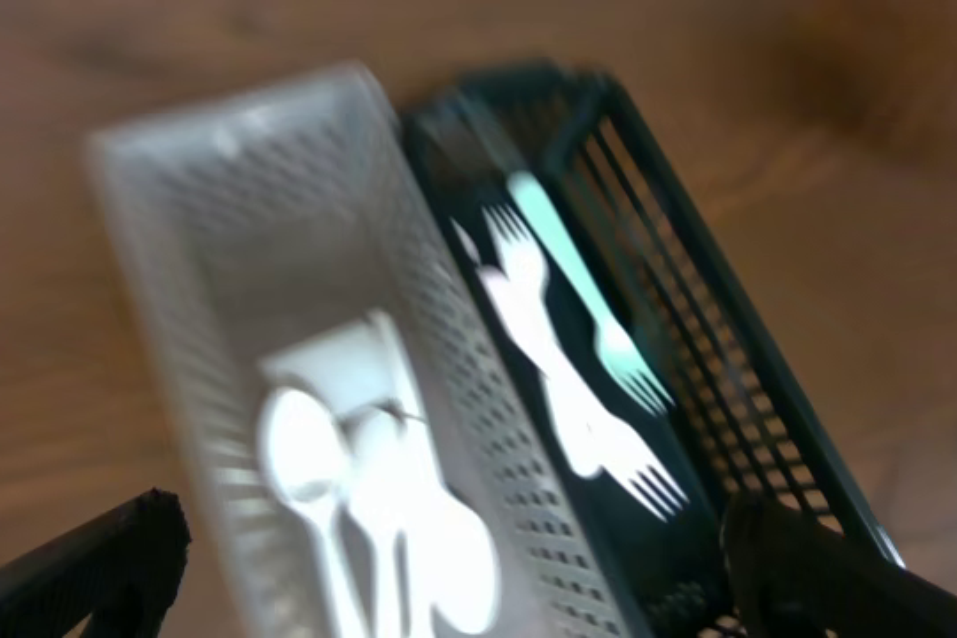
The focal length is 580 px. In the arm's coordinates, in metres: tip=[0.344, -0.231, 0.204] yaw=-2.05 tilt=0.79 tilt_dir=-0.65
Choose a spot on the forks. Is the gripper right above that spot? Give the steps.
Forks: pixel (589, 399)
Spot straight below the gripper: (374, 514)
Gap right in the image ≈ 0.113 m
Gap up in the image ≈ 0.061 m
Image right, in the arm's axes = (cos(yaw), sin(yaw)) = (cos(-2.05), sin(-2.05)) = (-0.461, -0.887)
Image up, in the arm's axes = (-sin(yaw), cos(yaw)) = (0.887, -0.461)
Move = gap right × image right + gap up × image up = 0.113 × (-0.461, -0.887) + 0.061 × (0.887, -0.461) = (0.002, -0.128) m
New position = tip + move = (0.344, -0.231) + (0.002, -0.128) = (0.346, -0.359) m
Length of the move = √(0.002² + (-0.128)²) = 0.128 m
Lined up (within 0.02 m)? 0.128 ≥ 0.02, so no
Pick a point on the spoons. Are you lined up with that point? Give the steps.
Spoons: pixel (378, 482)
Spot straight below the gripper: (374, 514)
Gap right in the image ≈ 0.001 m
Gap up in the image ≈ 0.015 m
Image right, in the arm's axes = (cos(yaw), sin(yaw)) = (cos(-2.05), sin(-2.05)) = (-0.461, -0.887)
Image up, in the arm's axes = (-sin(yaw), cos(yaw)) = (0.887, -0.461)
Move = gap right × image right + gap up × image up = 0.001 × (-0.461, -0.887) + 0.015 × (0.887, -0.461) = (0.013, -0.008) m
New position = tip + move = (0.344, -0.231) + (0.013, -0.008) = (0.357, -0.239) m
Length of the move = √(0.013² + (-0.008)²) = 0.015 m
Lined up (within 0.02 m)? 0.015 < 0.02, so yes
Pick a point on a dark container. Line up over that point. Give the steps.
Dark container: pixel (711, 355)
Spot straight below the gripper: (374, 514)
Gap right in the image ≈ 0.161 m
Gap up in the image ≈ 0.078 m
Image right, in the arm's axes = (cos(yaw), sin(yaw)) = (cos(-2.05), sin(-2.05)) = (-0.461, -0.887)
Image up, in the arm's axes = (-sin(yaw), cos(yaw)) = (0.887, -0.461)
Move = gap right × image right + gap up × image up = 0.161 × (-0.461, -0.887) + 0.078 × (0.887, -0.461) = (-0.005, -0.179) m
New position = tip + move = (0.344, -0.231) + (-0.005, -0.179) = (0.339, -0.410) m
Length of the move = √((-0.005)² + (-0.179)²) = 0.179 m
Lined up already (within 0.02 m)? 0.179 ≥ 0.02, so no
